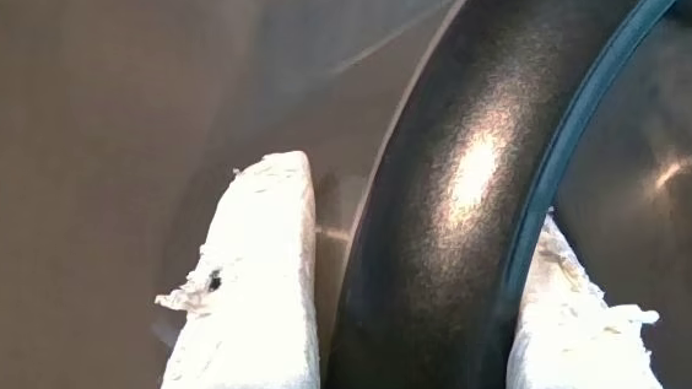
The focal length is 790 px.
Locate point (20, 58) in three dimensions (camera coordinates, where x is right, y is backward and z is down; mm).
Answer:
(-202, -491, -84)

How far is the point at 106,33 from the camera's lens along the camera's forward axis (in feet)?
1.705

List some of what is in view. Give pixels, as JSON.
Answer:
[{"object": "black ring", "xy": [452, 196]}]

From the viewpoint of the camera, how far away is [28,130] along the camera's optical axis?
483 mm

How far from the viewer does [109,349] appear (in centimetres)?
47.3

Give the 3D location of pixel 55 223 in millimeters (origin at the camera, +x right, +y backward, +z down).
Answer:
(-176, -477, 18)

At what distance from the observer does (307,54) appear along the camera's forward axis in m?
0.583

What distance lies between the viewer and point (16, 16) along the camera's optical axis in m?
0.497

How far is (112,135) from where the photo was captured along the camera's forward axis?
1.657 feet

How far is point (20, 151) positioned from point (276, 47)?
194mm

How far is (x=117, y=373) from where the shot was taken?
18.55 inches

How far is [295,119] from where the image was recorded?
566 mm
